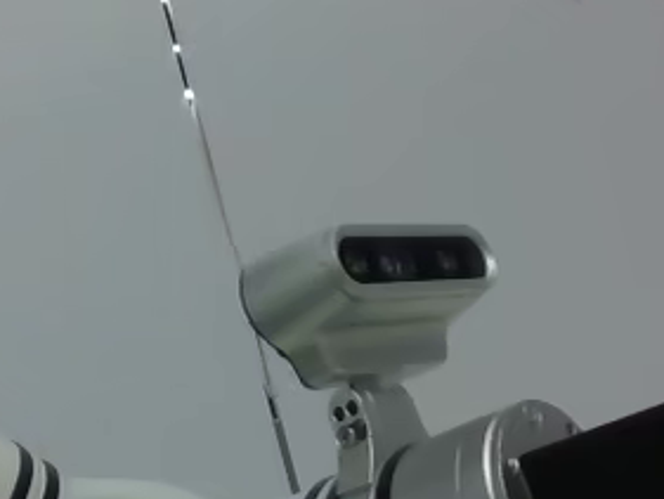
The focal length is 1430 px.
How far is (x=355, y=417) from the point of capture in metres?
0.51

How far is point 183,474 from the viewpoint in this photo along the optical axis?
846 mm

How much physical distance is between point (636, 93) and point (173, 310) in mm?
315

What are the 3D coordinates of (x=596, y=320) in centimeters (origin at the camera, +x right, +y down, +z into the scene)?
(16.0, 4.3, 89.2)

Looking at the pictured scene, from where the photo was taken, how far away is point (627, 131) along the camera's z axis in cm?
90.1

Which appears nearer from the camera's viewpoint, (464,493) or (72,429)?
(464,493)

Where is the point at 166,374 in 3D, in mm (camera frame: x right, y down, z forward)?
(-98, 75, 847)

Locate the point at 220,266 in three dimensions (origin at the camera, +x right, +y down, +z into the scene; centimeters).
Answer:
(-6.6, 1.0, 85.5)

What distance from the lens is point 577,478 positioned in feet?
1.50

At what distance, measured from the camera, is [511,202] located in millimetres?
887

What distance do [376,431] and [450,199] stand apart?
396mm

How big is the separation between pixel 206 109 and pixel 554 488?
45.3cm

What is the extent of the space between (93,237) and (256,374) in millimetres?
128

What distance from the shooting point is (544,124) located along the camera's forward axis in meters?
0.89

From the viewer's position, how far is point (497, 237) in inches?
34.83

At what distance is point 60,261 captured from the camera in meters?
0.84

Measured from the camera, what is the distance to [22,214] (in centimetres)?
83.8

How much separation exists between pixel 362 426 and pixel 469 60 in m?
0.43

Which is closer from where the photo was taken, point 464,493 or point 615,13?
point 464,493

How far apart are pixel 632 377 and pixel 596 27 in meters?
0.22
